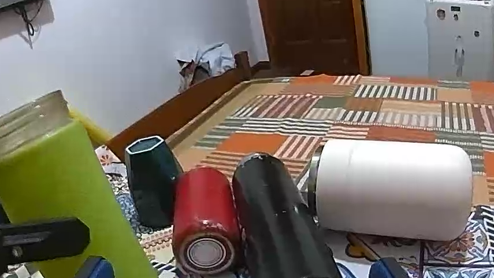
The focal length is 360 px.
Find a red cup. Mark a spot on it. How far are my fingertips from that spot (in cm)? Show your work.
Where the fingertips would meet: pixel (242, 268), depth ≈ 12.9 cm
Red cup: pixel (206, 230), depth ≈ 28.5 cm
Ahead = object depth − fingertip depth = 28.5 − 12.9 = 15.6 cm
Right of the fingertips ≈ -2.7 cm
Down from the fingertips ≈ 1.3 cm
Distance = √(ahead² + right² + down²) = √(15.6² + (-2.7)² + 1.3²) = 15.9 cm
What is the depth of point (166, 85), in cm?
200.6
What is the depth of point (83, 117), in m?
1.488
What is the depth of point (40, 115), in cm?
14.3
